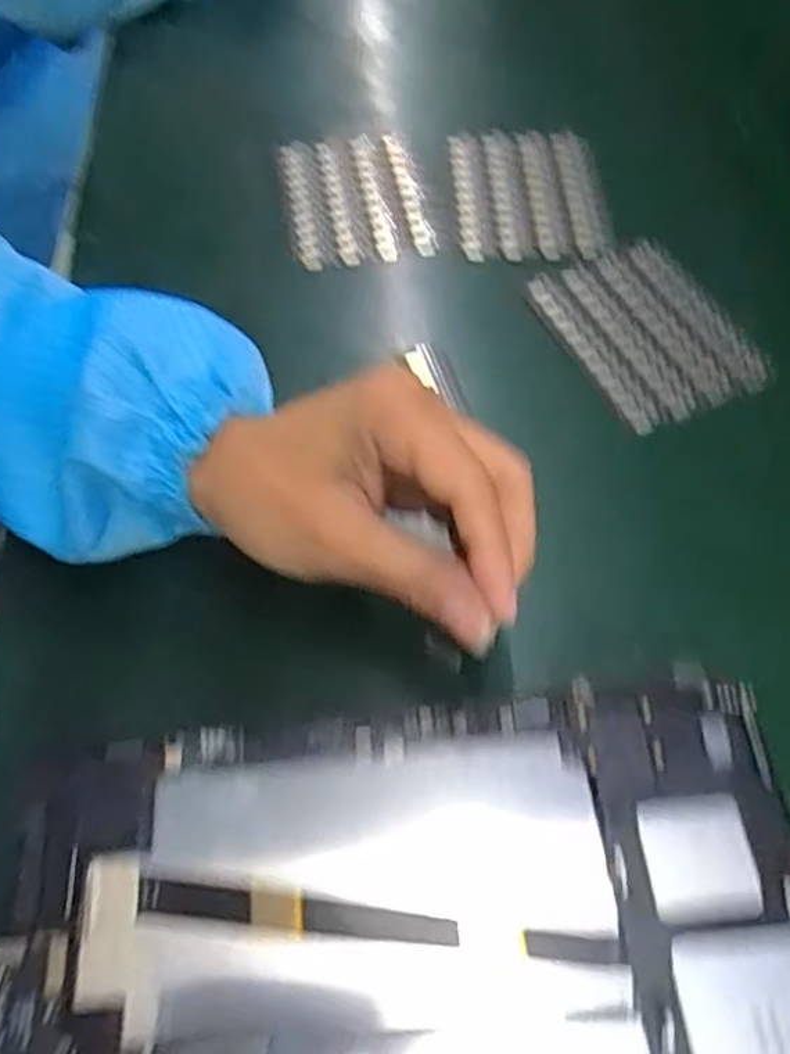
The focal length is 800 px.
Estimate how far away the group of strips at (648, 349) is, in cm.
39.0
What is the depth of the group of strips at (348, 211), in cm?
44.6
